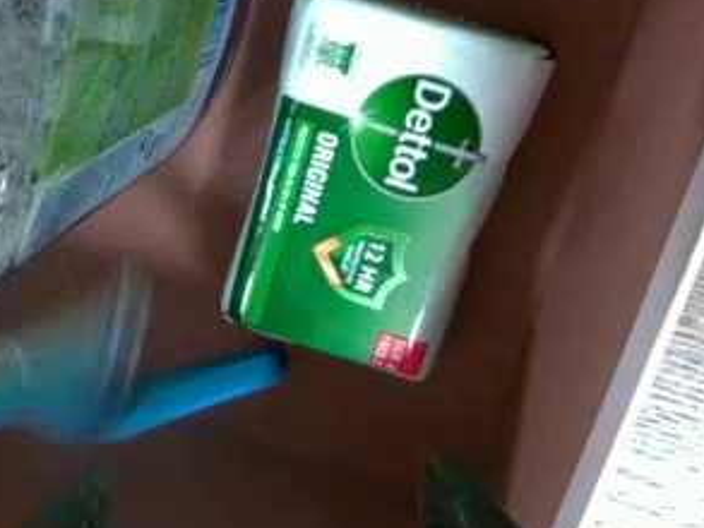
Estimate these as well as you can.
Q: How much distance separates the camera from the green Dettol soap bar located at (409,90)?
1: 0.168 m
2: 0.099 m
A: 1
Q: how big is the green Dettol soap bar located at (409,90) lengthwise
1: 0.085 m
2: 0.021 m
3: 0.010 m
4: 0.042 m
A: 1
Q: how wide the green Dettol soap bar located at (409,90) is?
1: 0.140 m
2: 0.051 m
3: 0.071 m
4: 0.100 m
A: 2
